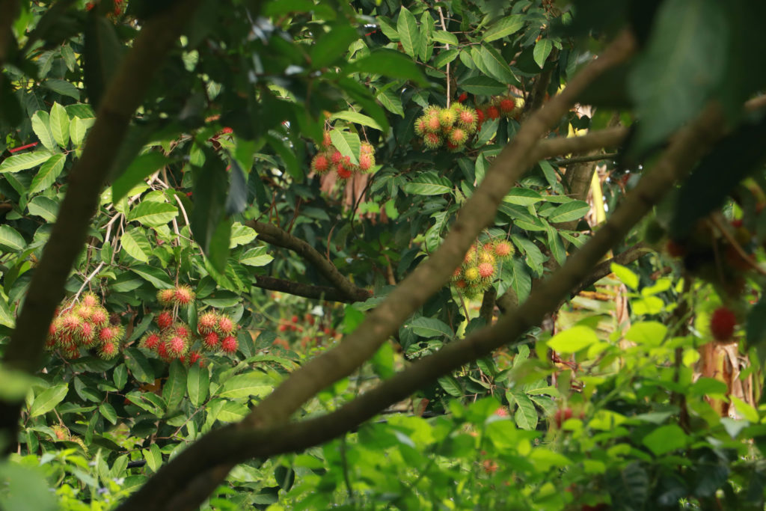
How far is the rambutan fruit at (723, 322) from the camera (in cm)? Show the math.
Edge pixels: (722, 306), (722, 343)
Real span ≈ 5.7 cm
Span in the image = 343 - 306 = 37 px
Focal length ≈ 4290 px
Depth = focal length * real span / span in the image = 4290 * 5.7 / 37 = 660.9 cm
